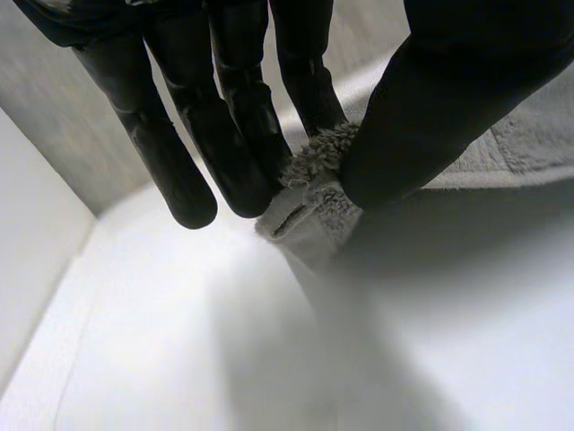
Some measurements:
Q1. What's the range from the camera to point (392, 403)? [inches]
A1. I'd say 6.3 inches.

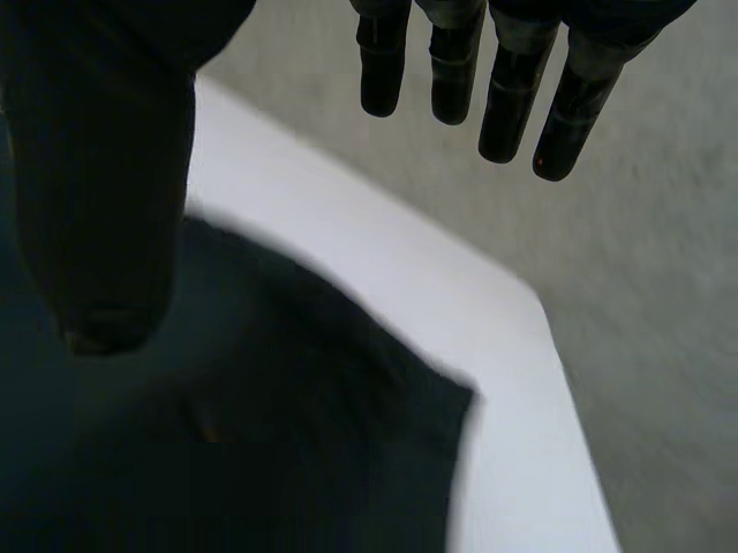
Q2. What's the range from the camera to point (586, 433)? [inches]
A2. I'd say 30.9 inches.

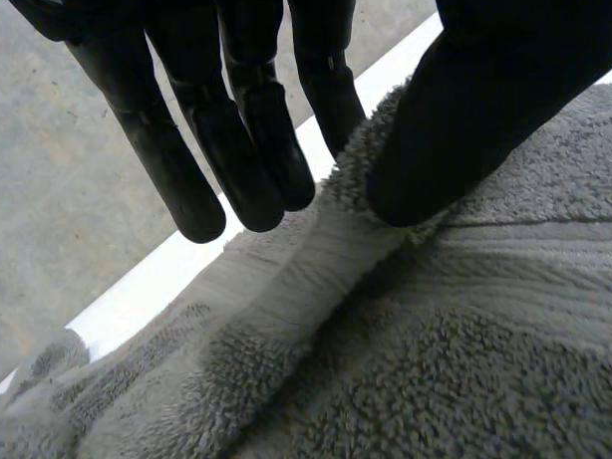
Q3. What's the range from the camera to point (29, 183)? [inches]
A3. I'd say 16.4 inches.

